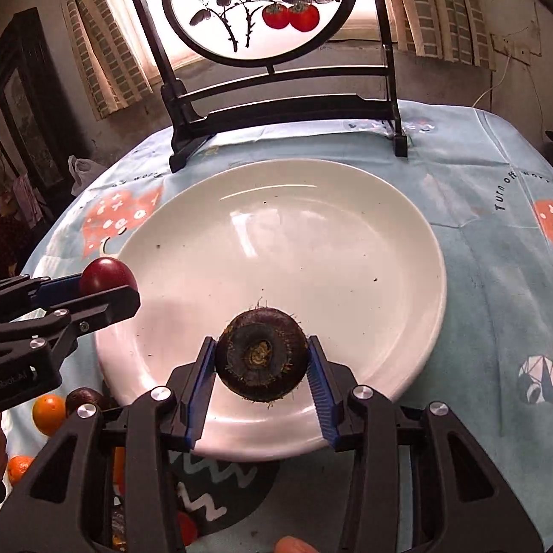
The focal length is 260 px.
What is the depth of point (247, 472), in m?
0.116
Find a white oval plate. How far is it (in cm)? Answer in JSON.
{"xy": [324, 243], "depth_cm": 20.4}
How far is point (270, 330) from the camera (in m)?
0.112
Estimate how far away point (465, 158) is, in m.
0.233
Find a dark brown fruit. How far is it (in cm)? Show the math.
Location: (262, 354)
Opposite edges: (237, 393), (289, 316)
Size in the image = √((289 − 237)² + (393 − 316)²) = 93 px
True size ≈ 4.1 cm
Depth = focal length × true size / size in the image = 260 × 4.1 / 93 = 11.5 cm
